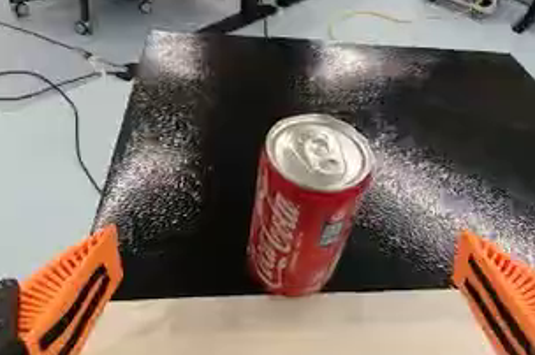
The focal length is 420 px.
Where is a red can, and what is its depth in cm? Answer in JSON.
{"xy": [315, 160], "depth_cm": 20.4}
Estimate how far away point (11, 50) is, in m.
1.762
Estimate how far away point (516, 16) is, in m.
2.879
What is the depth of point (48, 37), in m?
1.873
